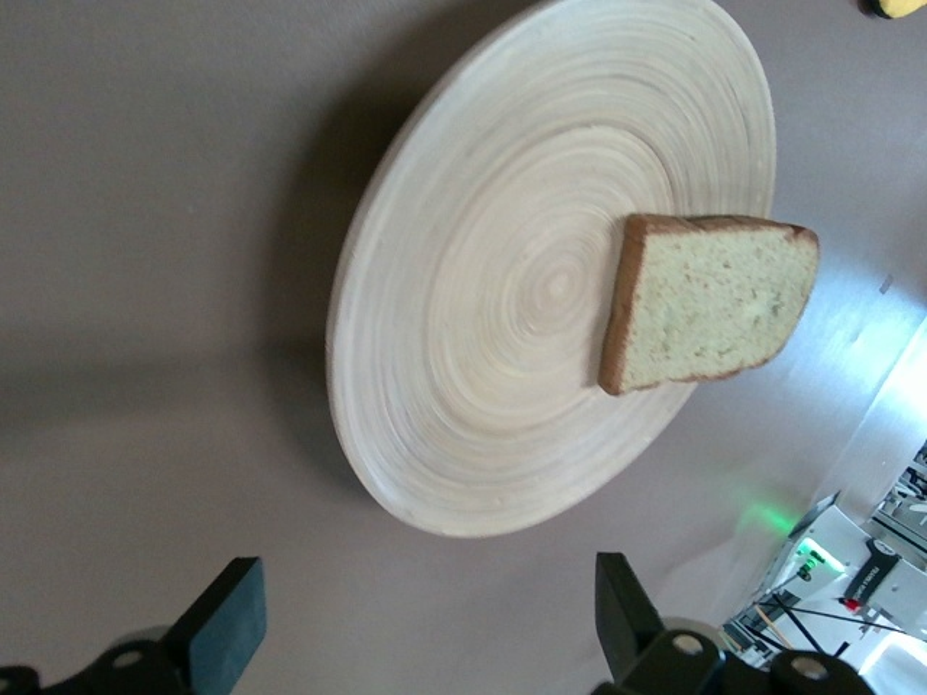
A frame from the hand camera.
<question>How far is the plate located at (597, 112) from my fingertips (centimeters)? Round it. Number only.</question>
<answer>22</answer>
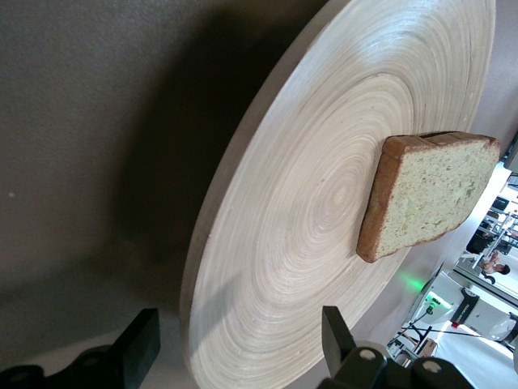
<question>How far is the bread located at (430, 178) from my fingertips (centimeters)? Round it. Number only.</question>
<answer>20</answer>
